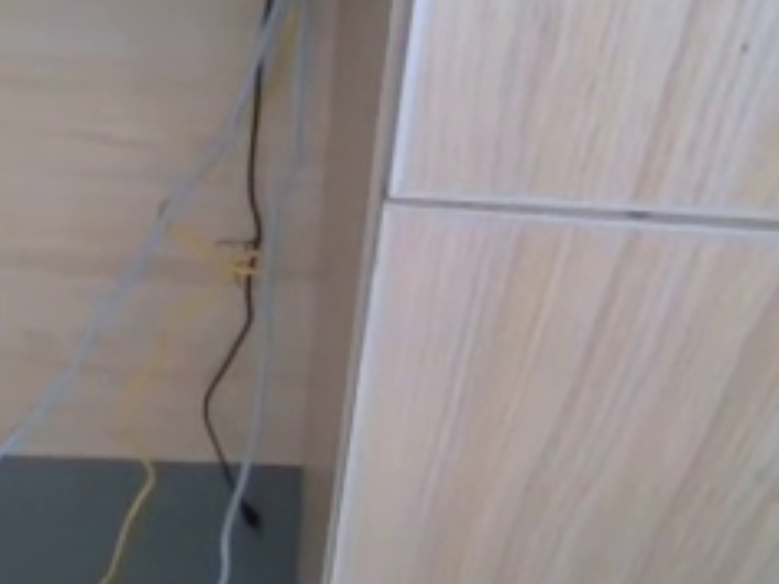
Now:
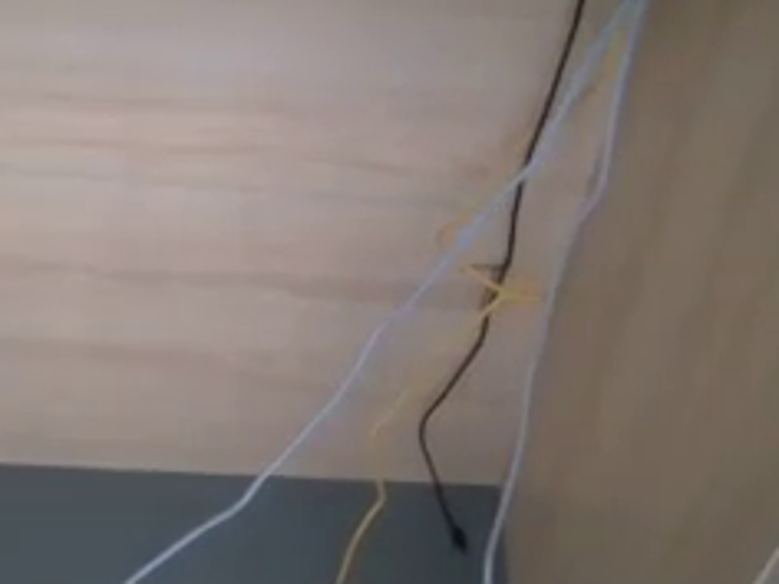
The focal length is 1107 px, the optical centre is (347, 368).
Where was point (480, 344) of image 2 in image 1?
[249, 321]
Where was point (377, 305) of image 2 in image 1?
[139, 281]
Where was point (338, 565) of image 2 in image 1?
[126, 545]
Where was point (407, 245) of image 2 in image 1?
[155, 220]
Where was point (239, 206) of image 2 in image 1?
out of view
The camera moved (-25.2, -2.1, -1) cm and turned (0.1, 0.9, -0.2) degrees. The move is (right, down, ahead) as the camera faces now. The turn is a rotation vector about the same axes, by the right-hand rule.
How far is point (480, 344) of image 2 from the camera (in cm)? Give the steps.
Match in image 1: (249, 321)
Lens distortion: small
With the camera's turn undone = (249, 321) rotated by (-0.1, -0.9, 0.2) degrees = (232, 322)
Disparity in x = 232 − 480 = -248 px
Pixels from centre = 232 − 347 = -115 px
Depth = (focal length × move right − pixels from centre × move ahead) / disparity = (1107 × (-25.2) − (-115) × (-1)) / (-248) = (-27896.4 − 115) / (-248) = -28011.4 / (-248) = 112.9 cm
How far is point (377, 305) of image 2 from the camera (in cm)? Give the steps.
Match in image 1: (139, 281)
Lens distortion: small
With the camera's turn undone = (139, 281) rotated by (-0.1, -0.9, 0.2) degrees = (121, 282)
Disparity in x = 121 − 377 = -256 px
Pixels from centre = 121 − 347 = -226 px
Depth = (focal length × move right − pixels from centre × move ahead) / disparity = (1107 × (-25.2) − (-226) × (-1)) / (-256) = (-27896.4 − 226) / (-256) = -28122.4 / (-256) = 109.9 cm
